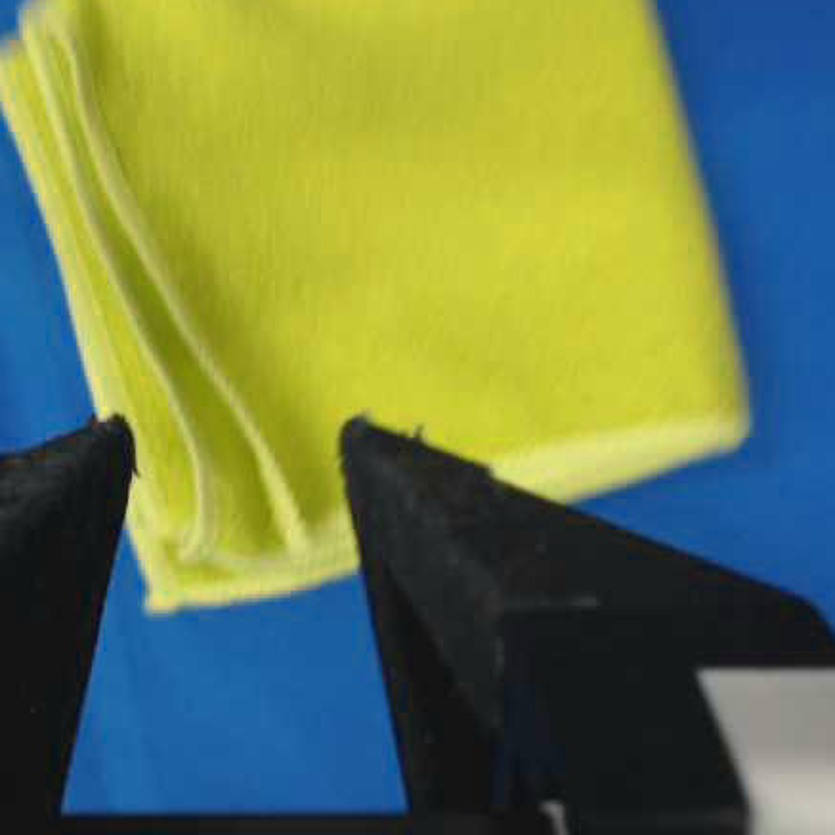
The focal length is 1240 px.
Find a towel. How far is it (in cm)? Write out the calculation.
Location: (360, 165)
Edge pixels: (72, 308), (684, 128)
Apparent size = √((684 − 72)² + (308 − 128)²) = 638 px
Real size ≈ 15.2 cm
Depth = focal length × real size ÷ apparent size = 1240 × 15.2 ÷ 638 = 29.5 cm
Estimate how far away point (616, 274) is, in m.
0.287
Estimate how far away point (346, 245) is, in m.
0.295
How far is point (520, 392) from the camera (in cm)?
28.8
